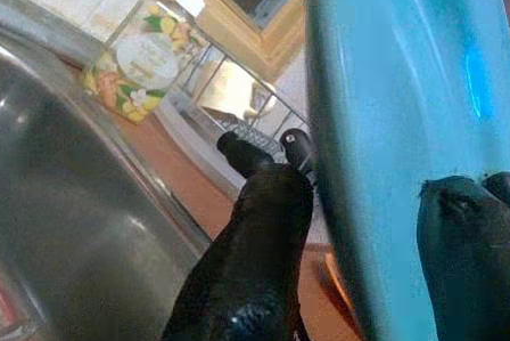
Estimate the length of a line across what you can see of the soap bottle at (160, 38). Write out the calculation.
Actual size ~ 7.4 cm
Edge pixels: (131, 13), (189, 62)
Size in pixels = sqrt((189 - 131)**2 + (62 - 13)**2) = 76 px
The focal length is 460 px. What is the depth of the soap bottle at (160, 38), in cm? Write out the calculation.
Depth = focal length * actual size / size in pixels = 460 * 7.4 / 76 = 44.8 cm
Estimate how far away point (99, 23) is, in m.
0.546
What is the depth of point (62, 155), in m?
0.390
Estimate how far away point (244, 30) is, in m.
0.788
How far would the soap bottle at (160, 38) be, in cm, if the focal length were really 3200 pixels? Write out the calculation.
Depth = focal length * actual size / size in pixels = 3200 * 7.4 / 76 = 311.6 cm
